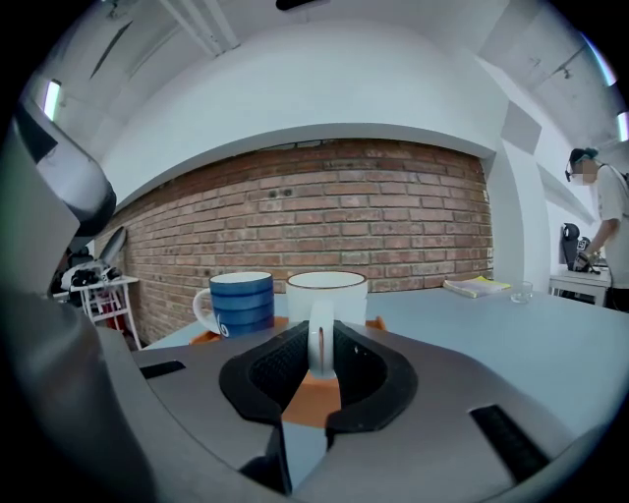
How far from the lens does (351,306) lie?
0.118 m

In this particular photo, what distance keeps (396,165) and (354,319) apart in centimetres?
69.2

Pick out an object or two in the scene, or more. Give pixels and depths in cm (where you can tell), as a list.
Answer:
- yellow booklet (477, 286)
- blue striped cup (242, 301): 13.4 cm
- white cup (325, 292): 11.5 cm

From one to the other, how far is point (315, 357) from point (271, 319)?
8.5cm

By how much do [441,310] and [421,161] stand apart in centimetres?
62.9

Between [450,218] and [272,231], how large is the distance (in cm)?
79.5

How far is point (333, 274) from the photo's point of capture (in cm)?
15.6

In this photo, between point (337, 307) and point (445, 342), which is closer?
point (337, 307)

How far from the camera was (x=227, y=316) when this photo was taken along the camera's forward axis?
0.132 meters

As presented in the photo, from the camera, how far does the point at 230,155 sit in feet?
1.917

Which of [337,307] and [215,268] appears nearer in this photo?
[337,307]

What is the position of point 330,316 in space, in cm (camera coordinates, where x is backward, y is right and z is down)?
(-10.3, 0.8, 4.7)

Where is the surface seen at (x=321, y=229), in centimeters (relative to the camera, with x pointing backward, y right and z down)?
(-59.7, 0.7, -9.1)

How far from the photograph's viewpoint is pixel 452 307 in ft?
1.152

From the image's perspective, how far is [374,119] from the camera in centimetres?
43.5

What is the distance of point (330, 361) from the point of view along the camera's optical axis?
94mm

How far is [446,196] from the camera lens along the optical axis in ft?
1.764

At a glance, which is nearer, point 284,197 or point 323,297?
point 323,297
